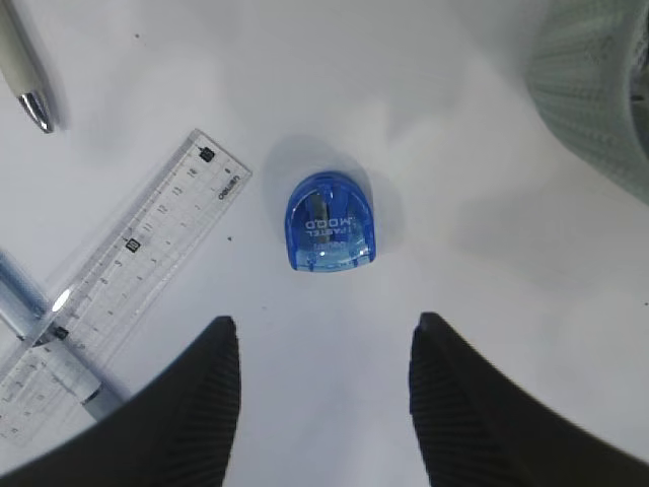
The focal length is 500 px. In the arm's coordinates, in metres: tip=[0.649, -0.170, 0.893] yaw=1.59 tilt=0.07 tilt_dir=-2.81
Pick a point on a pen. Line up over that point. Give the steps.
Pen: pixel (21, 75)
Spot straight below the gripper: (322, 216)
Offset right in the picture ≈ -0.115 m
Offset up in the picture ≈ 0.051 m
Picture right, in the arm's axes = (cos(yaw), sin(yaw)) = (cos(1.59), sin(1.59)) = (-0.019, 1.000)
Picture up, in the arm's axes = (-sin(yaw), cos(yaw)) = (-1.000, -0.019)
Move = offset right × picture right + offset up × picture up = -0.115 × (-0.019, 1.000) + 0.051 × (-1.000, -0.019) = (-0.049, -0.116) m
Goal = tip + move = (0.649, -0.170) + (-0.049, -0.116) = (0.600, -0.286) m
Length of the move = √((-0.049)² + (-0.116)²) = 0.126 m
Lined up already (within 0.02 m)? 0.126 ≥ 0.02, so no
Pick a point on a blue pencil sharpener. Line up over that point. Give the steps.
Blue pencil sharpener: pixel (330, 220)
Spot straight below the gripper: (322, 216)
Offset right in the picture ≈ 0.003 m
Offset up in the picture ≈ -0.001 m
Picture right, in the arm's axes = (cos(yaw), sin(yaw)) = (cos(1.59), sin(1.59)) = (-0.019, 1.000)
Picture up, in the arm's axes = (-sin(yaw), cos(yaw)) = (-1.000, -0.019)
Move = offset right × picture right + offset up × picture up = 0.003 × (-0.019, 1.000) + (-0.001) × (-1.000, -0.019) = (0.001, 0.003) m
Goal = tip + move = (0.649, -0.170) + (0.001, 0.003) = (0.650, -0.167) m
Length of the move = √(0.001² + 0.003²) = 0.003 m
Lined up already (within 0.02 m)? 0.003 < 0.02, so yes
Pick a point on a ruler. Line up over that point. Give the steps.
Ruler: pixel (95, 315)
Spot straight below the gripper: (322, 216)
Offset right in the picture ≈ -0.101 m
Offset up in the picture ≈ -0.051 m
Picture right, in the arm's axes = (cos(yaw), sin(yaw)) = (cos(1.59), sin(1.59)) = (-0.019, 1.000)
Picture up, in the arm's axes = (-sin(yaw), cos(yaw)) = (-1.000, -0.019)
Move = offset right × picture right + offset up × picture up = -0.101 × (-0.019, 1.000) + (-0.051) × (-1.000, -0.019) = (0.053, -0.100) m
Goal = tip + move = (0.649, -0.170) + (0.053, -0.100) = (0.702, -0.270) m
Length of the move = √(0.053² + (-0.100)²) = 0.113 m
Lined up already (within 0.02 m)? 0.113 ≥ 0.02, so no
